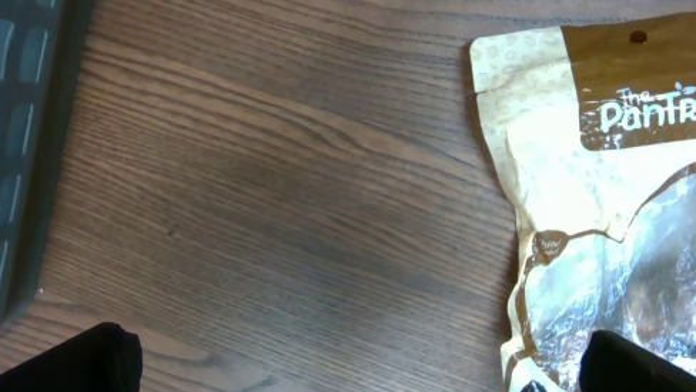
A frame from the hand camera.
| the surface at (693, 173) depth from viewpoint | 204 mm |
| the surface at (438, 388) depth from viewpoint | 274 mm |
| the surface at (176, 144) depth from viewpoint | 270 mm |
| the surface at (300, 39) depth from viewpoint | 252 mm |
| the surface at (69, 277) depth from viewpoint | 293 mm |
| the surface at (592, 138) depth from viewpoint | 208 mm |
